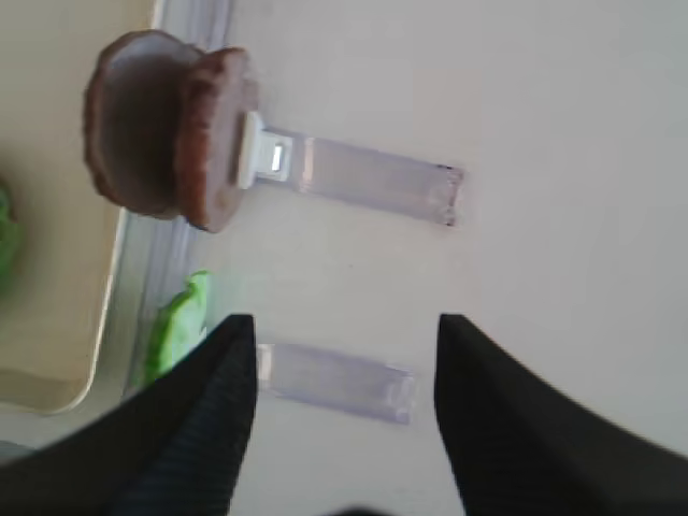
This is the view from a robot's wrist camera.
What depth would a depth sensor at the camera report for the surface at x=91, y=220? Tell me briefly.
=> Estimated at 31.3 cm.
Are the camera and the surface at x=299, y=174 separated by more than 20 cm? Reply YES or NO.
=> YES
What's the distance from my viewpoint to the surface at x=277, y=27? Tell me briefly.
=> 30.4 cm.
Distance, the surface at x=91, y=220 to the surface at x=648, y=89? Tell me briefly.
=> Close to 33.3 cm.
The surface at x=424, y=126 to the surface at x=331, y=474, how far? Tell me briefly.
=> approx 21.9 cm
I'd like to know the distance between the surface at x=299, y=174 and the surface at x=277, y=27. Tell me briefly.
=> Around 8.5 cm.
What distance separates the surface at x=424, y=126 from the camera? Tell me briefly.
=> Its depth is about 30.7 cm.
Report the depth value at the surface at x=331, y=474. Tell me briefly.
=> Around 32.7 cm.
